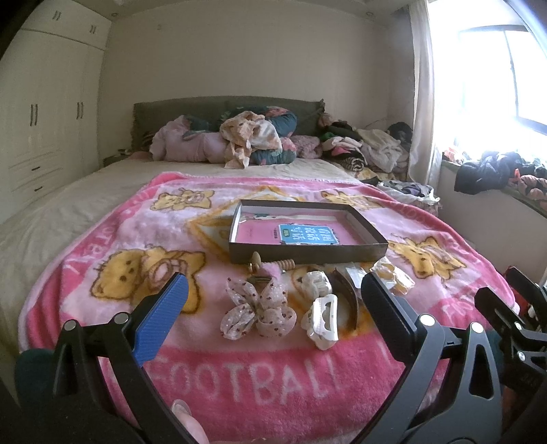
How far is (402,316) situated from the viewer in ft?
0.216

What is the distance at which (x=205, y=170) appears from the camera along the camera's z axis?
1143 mm

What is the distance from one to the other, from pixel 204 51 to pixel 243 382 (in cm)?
275.6

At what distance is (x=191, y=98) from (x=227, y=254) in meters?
2.209

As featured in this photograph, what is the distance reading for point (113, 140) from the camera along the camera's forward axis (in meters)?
2.004

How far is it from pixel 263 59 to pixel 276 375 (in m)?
2.629

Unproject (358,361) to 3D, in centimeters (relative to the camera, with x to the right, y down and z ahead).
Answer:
(10.0, 16.9, 18.8)

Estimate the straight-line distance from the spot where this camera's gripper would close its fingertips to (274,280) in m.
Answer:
0.147

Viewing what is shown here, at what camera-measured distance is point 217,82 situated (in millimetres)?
1972

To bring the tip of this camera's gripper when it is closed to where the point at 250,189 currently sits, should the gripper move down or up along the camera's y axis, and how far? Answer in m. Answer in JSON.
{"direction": "up", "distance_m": 0.137}

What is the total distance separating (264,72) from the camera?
1985 millimetres

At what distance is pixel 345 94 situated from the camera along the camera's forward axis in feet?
7.000

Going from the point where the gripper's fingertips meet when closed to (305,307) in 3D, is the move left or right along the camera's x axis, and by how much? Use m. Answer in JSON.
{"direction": "right", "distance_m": 0.045}

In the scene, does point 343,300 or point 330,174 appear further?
point 330,174

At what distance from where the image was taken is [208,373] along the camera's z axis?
0.171m

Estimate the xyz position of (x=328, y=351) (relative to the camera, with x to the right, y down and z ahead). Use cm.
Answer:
(6.6, 15.7, 20.5)

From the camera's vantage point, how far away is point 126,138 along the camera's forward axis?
2031 millimetres

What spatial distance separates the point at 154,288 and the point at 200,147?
127.6 cm

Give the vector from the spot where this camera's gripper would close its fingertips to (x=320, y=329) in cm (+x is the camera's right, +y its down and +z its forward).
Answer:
(5.5, 9.3, 8.2)

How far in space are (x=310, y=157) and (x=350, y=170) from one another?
0.370 metres

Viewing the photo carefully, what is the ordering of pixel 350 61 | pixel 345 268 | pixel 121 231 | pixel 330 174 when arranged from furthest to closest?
pixel 350 61
pixel 330 174
pixel 121 231
pixel 345 268

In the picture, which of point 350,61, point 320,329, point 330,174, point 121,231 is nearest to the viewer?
point 320,329

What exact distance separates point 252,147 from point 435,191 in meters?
1.716

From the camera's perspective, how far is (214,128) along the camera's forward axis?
6.178 ft

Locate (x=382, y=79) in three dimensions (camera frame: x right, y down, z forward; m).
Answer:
(1.434, -1.815, 2.046)

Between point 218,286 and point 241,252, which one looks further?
point 241,252

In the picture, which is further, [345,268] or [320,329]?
[345,268]
